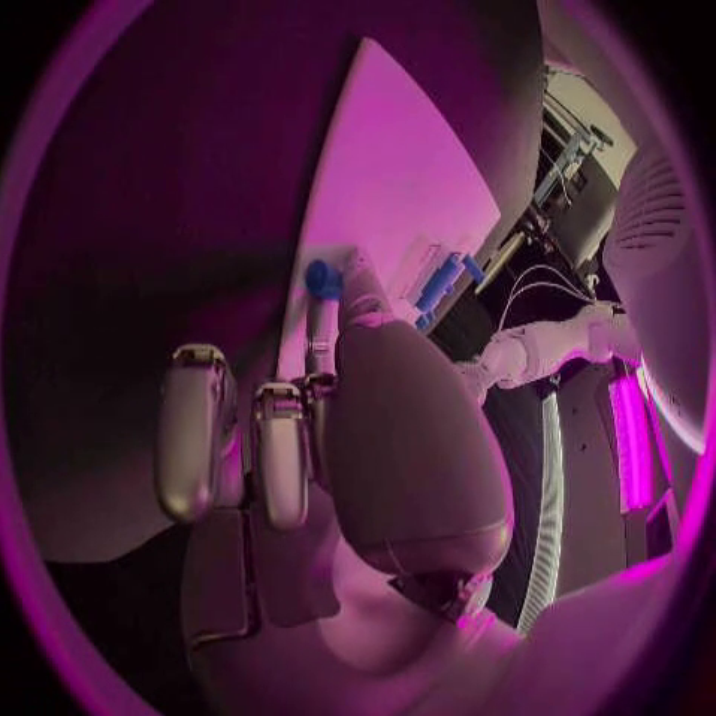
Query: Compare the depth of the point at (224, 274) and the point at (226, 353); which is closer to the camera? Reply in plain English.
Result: Looks like the point at (224, 274).
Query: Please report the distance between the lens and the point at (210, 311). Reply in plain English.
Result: Depth: 71 millimeters.
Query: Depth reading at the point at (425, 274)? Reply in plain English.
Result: The camera is 189 millimeters from the point at (425, 274).
